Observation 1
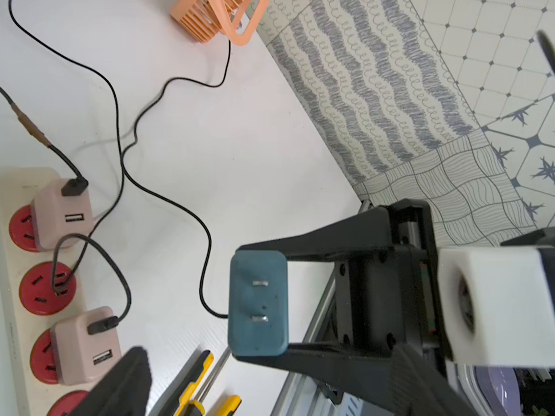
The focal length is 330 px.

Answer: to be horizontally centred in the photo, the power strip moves right.
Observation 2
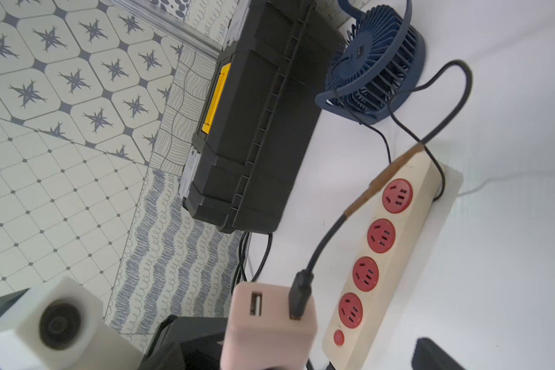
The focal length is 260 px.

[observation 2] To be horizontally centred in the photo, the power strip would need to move left.
